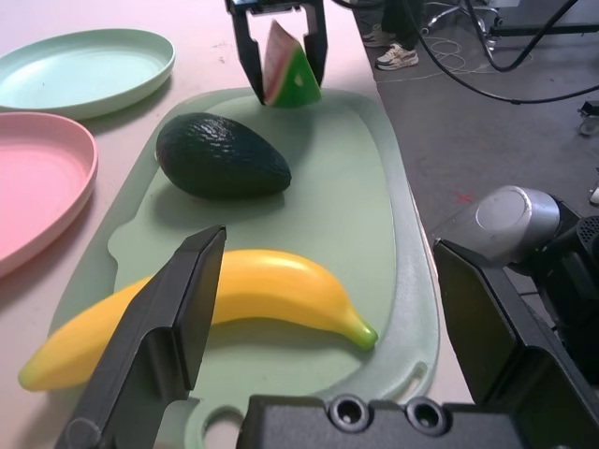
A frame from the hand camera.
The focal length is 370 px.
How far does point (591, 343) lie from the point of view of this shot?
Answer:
~33.8 cm
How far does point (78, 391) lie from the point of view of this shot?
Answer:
~18.2 cm
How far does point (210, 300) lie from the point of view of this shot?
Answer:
~10.6 cm
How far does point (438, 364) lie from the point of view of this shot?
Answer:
~18.7 cm
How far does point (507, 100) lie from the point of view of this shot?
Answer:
~174.3 cm
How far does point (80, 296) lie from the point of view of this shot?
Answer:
~22.0 cm
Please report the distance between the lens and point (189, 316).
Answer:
~8.6 cm
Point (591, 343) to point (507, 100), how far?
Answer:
~173.2 cm
